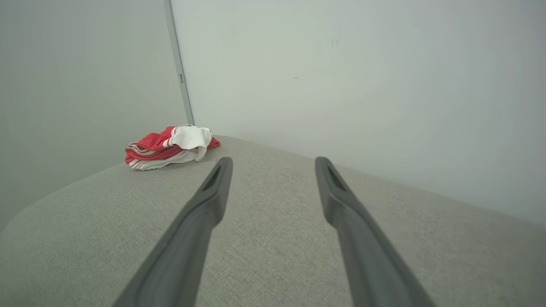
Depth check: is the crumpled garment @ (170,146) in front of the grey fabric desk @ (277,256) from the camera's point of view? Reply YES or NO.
NO
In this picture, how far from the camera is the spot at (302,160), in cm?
around 48.2 centimeters
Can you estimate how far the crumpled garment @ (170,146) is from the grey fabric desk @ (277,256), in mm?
around 329 millimeters
